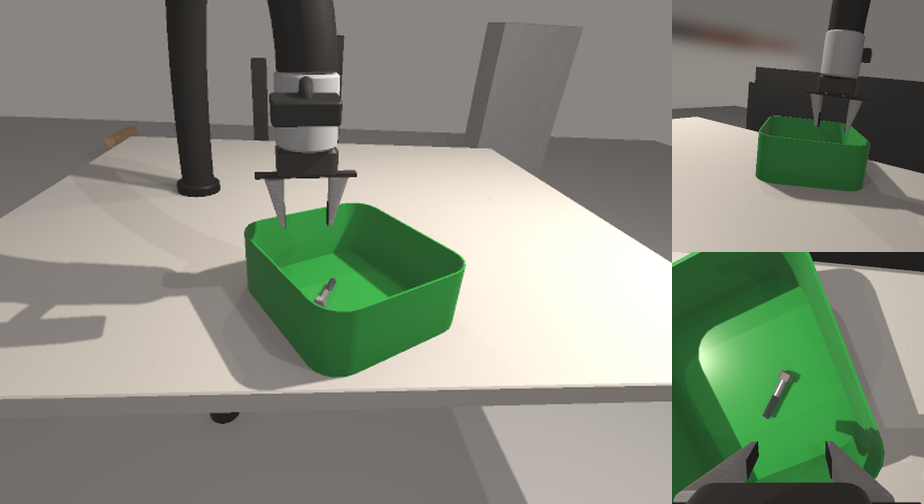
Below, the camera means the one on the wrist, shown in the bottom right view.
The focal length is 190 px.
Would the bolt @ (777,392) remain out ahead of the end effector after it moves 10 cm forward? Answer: no
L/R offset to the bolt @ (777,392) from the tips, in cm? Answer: About 2.2 cm left.
